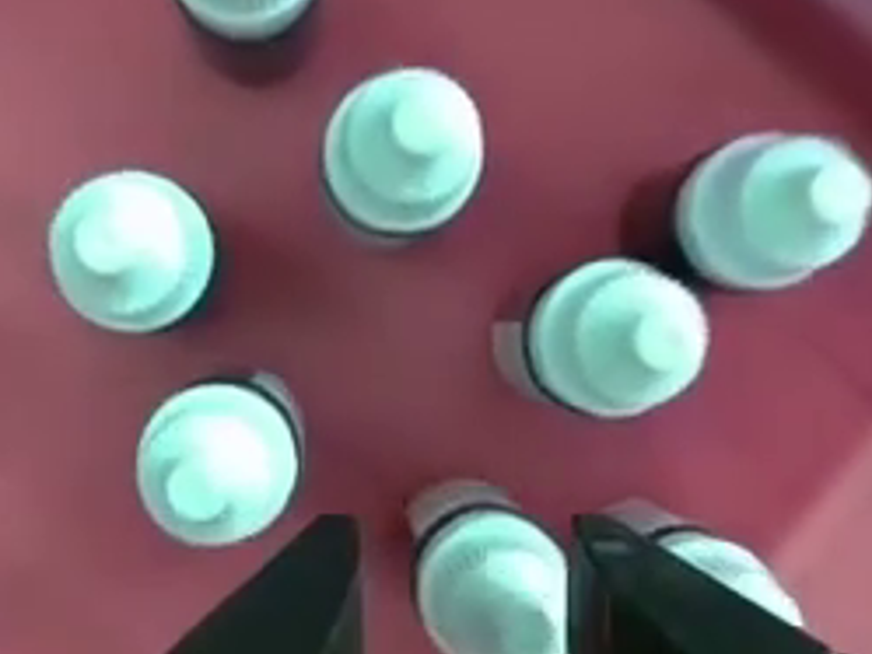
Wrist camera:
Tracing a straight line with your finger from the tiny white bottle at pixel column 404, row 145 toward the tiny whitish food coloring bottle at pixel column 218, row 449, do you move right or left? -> Left.
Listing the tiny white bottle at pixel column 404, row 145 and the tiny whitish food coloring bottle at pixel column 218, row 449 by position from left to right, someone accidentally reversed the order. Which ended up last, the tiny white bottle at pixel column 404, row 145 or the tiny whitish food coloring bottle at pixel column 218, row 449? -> The tiny whitish food coloring bottle.
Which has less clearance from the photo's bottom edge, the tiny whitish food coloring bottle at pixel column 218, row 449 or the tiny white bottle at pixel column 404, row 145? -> The tiny whitish food coloring bottle.
